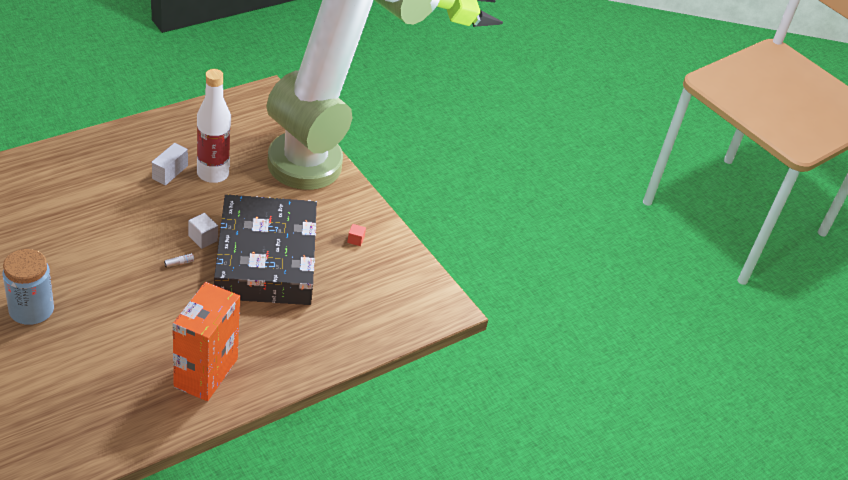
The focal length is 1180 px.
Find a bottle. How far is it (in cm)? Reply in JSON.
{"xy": [213, 131], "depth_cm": 214.1}
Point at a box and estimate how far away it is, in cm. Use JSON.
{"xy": [267, 249], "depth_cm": 204.8}
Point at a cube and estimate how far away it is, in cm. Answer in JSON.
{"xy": [356, 235], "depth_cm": 214.3}
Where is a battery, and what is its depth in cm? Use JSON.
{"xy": [179, 260], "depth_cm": 205.7}
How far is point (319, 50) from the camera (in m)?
2.099
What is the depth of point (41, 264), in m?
1.874
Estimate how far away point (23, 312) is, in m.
1.901
